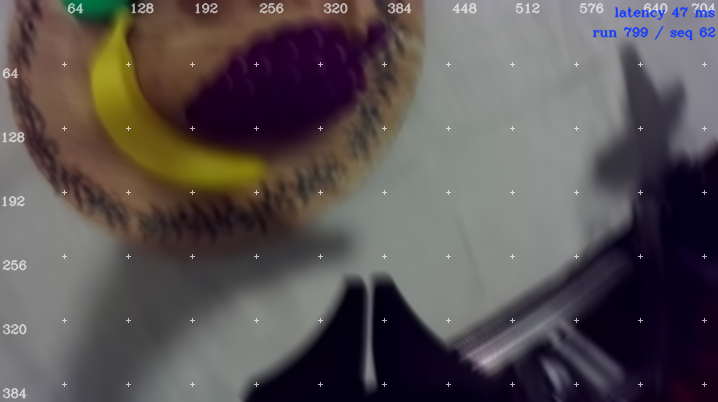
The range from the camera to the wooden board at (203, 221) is 11.0 inches.
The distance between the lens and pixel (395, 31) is 10.9 inches.
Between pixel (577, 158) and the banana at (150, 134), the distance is 13.7 inches.
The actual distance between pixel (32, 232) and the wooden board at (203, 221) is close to 6.3 inches.
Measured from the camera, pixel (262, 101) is 9.3 inches away.
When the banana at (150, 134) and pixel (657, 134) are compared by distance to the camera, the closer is the banana at (150, 134).
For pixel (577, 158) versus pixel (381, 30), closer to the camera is pixel (381, 30).
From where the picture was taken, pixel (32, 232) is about 10.3 inches away.
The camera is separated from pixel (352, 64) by 9.4 inches.
